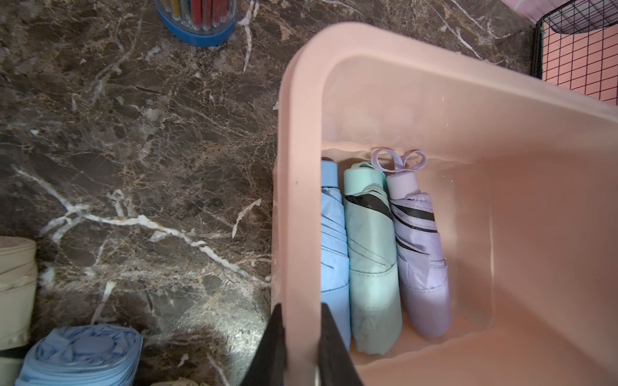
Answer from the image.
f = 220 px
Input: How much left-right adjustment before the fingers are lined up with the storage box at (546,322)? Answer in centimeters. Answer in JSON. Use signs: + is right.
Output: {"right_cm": 23.3}
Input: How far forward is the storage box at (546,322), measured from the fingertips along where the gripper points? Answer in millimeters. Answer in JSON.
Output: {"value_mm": 68}
